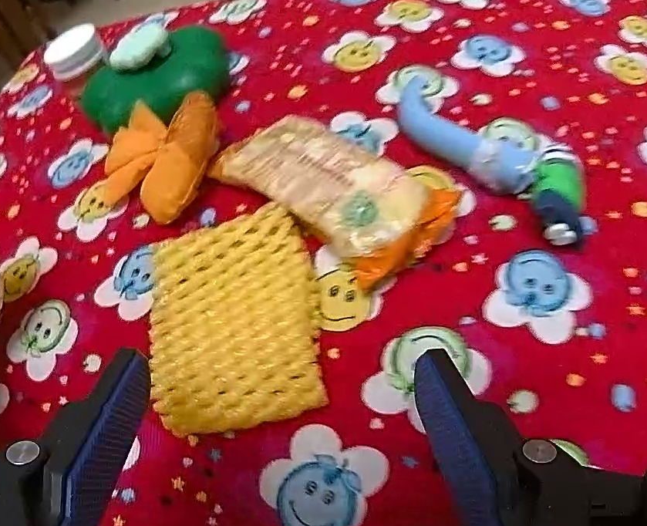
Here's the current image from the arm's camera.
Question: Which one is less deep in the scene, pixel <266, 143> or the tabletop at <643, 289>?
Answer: tabletop at <643, 289>

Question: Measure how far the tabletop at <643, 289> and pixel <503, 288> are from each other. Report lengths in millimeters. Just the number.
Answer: 58

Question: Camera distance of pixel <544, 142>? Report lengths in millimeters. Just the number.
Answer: 196

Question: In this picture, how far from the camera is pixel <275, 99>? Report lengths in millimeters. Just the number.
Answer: 239

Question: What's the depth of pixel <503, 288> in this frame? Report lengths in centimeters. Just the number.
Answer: 16.3

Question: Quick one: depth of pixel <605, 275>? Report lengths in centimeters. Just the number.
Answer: 15.8

